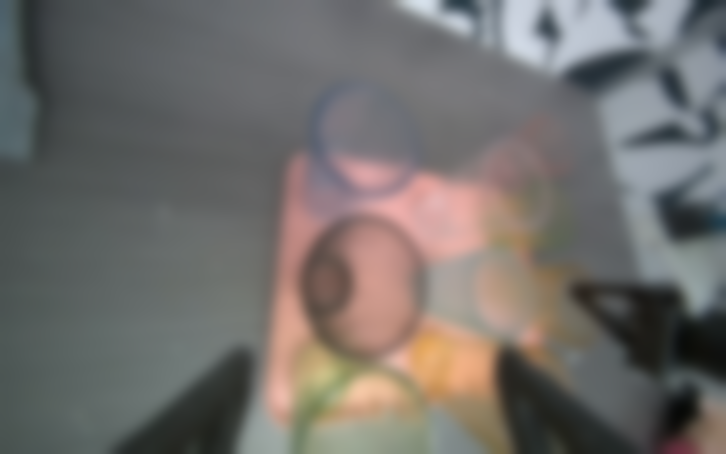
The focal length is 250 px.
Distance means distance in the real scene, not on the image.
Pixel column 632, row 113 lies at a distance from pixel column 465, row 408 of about 821 mm.
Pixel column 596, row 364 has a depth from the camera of 434 mm.
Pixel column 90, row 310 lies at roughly 210 mm from the camera.
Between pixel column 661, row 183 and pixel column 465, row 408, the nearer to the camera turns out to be pixel column 465, row 408.
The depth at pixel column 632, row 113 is 640 mm.
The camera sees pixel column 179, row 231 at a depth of 245 mm.
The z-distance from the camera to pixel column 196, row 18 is 296 mm.
